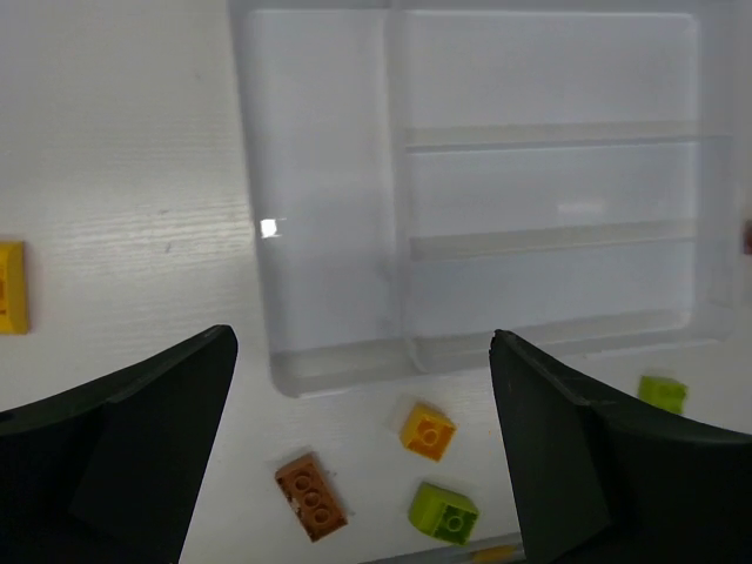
[request] Say whether the small yellow plastic brick at pixel (427, 435) is less than 0.1 m from the pincer tips. Return a boolean.
[reply] False
